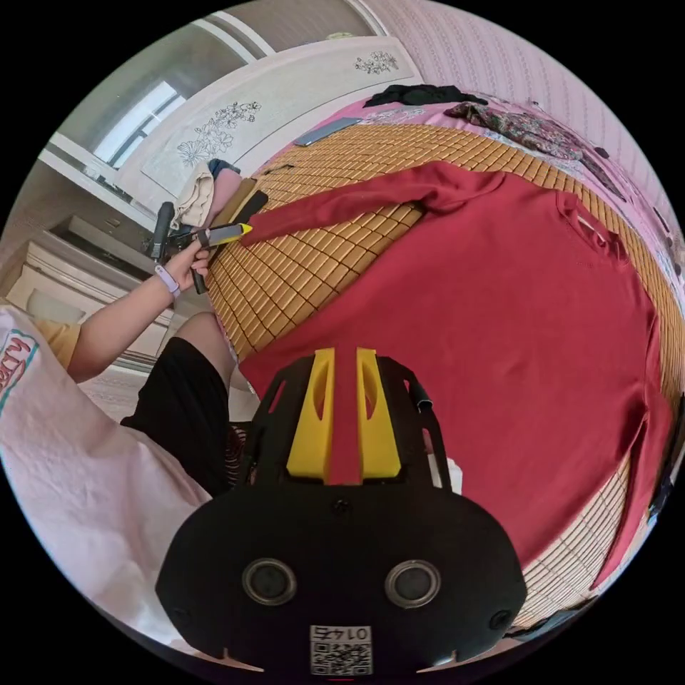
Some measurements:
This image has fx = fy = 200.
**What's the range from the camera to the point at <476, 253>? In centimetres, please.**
22.5 centimetres

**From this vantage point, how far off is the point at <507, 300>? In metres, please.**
0.197 metres

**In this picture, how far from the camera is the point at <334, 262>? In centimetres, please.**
31.4 centimetres

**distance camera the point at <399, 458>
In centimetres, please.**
6.1 centimetres

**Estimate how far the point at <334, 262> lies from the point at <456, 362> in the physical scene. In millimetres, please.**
240 millimetres

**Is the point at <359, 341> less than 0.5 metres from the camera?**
Yes

